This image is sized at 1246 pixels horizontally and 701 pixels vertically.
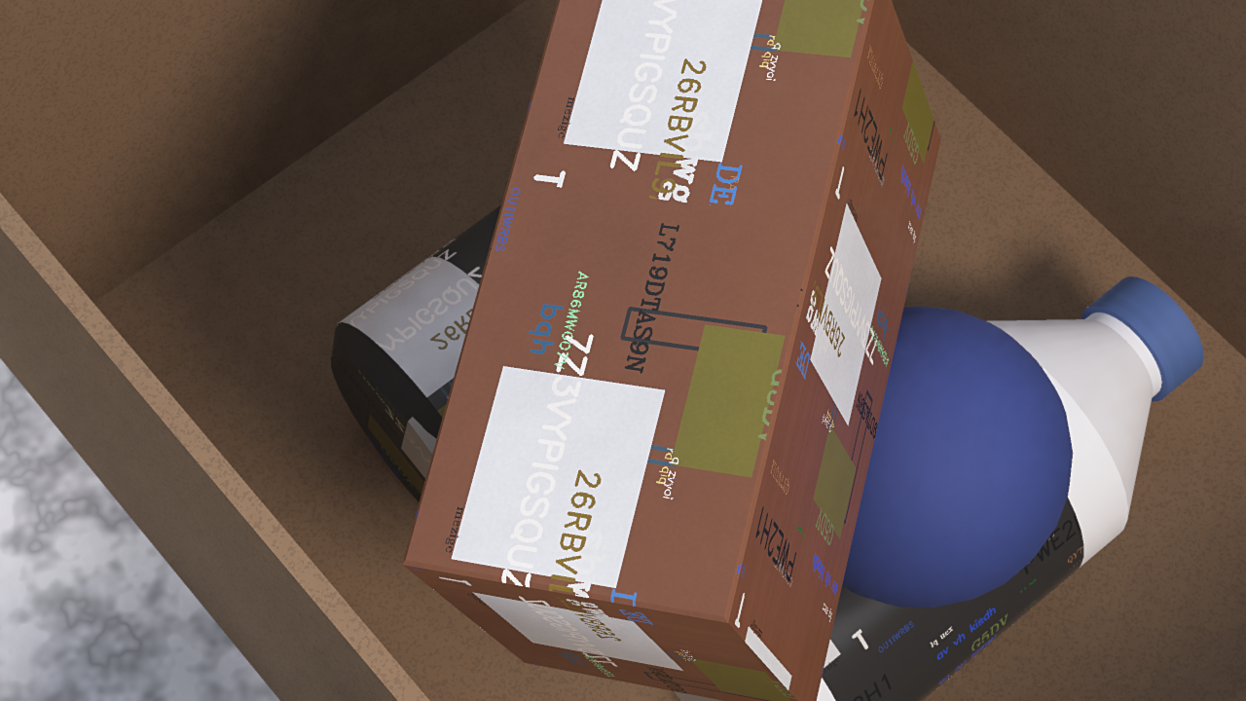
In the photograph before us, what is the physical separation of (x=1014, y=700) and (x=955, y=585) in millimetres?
109

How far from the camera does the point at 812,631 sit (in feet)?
1.630

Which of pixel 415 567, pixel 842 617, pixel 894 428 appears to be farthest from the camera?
pixel 842 617

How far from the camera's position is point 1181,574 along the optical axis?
0.650 m

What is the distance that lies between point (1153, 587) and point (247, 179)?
0.269m

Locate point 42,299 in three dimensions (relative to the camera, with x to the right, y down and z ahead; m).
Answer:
(-0.121, -0.011, 0.526)

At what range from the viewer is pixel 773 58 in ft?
1.564

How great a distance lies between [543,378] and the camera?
46.6 centimetres

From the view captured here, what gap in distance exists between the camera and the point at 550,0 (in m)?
0.732

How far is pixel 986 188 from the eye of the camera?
70.2cm

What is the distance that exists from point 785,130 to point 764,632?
93 mm

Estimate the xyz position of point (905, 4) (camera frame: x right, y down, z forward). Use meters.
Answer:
(0.080, -0.098, 0.710)

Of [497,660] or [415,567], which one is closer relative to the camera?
[415,567]

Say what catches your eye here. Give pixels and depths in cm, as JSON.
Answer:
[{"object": "ball", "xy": [958, 465], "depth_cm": 52.3}]

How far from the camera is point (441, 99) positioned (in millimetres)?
718

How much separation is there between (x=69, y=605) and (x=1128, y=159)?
0.300m

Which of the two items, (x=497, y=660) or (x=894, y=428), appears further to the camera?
(x=497, y=660)

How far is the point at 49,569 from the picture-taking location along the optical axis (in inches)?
25.92
